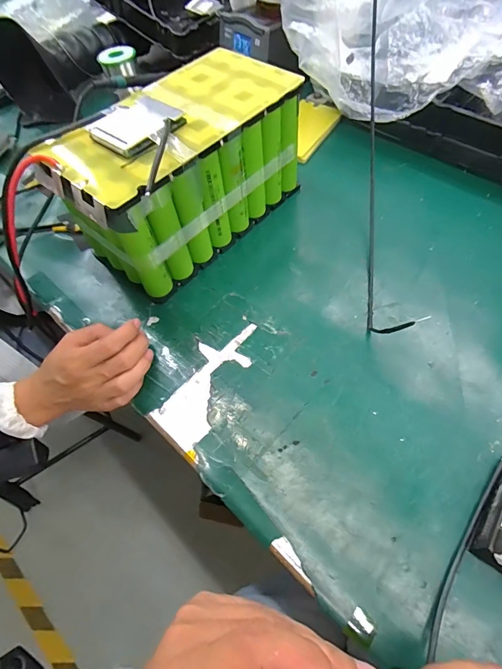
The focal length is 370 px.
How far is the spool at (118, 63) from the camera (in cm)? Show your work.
Edge pixels: (97, 60), (135, 60)
True size ≈ 7.1 cm
Size in pixels = 135 - 97 = 38 px
Depth = focal length * true size / size in pixels = 370 * 7.1 / 38 = 69.1 cm
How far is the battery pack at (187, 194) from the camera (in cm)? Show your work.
Edge pixels: (87, 241), (300, 75)
True size ≈ 33.0 cm
Size in pixels = sqrt((300 - 87)^2 + (241 - 75)^2) = 270 px
Depth = focal length * true size / size in pixels = 370 * 33.0 / 270 = 45.2 cm
